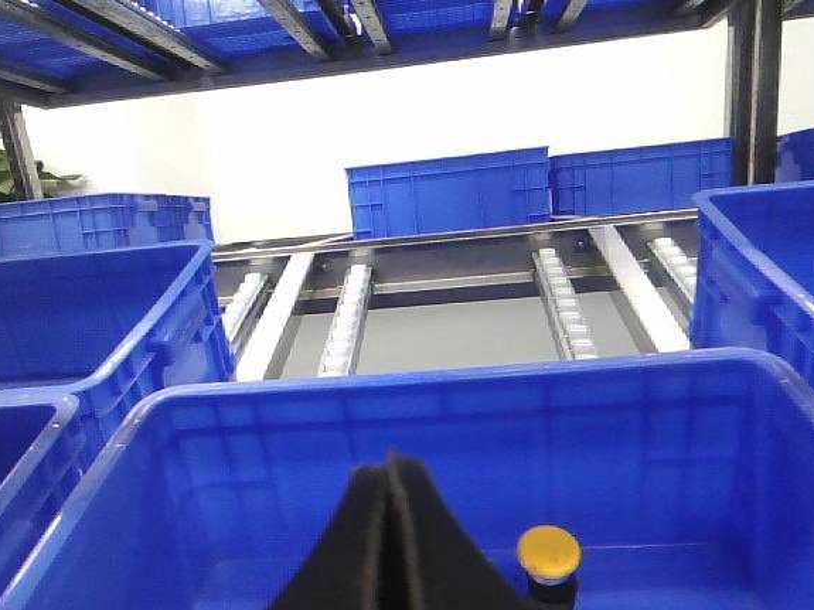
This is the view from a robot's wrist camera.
If the yellow button were slid to the blue bin near [3, 453], which way would it move in the image, down or up? Answer in JSON.
=> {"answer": "up"}
Going by the image alone, is the blue bin near [3, 453] on the right or the left of the blue box near [484, 190]? Answer in JSON.
=> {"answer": "left"}
Would carrying the blue box near [484, 190] to the blue crate near [683, 463] move it farther from the camera or closer to the camera? Answer in JSON.
=> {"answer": "closer"}
Can you confirm whether the yellow button is wider than 2.2 in? Answer in JSON.
=> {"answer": false}
If a person carried the blue bin near [3, 453] to the blue box near [484, 190], would they be moving it farther from the camera or closer to the camera? Answer in JSON.
=> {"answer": "farther"}
quick one: does the yellow button move right or left to get to the blue crate near [683, 463]? Answer in JSON.
=> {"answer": "right"}
Is the blue box near [484, 190] closer to the camera than the yellow button? Answer closer if so, farther if not. Answer in JSON.
=> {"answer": "farther"}
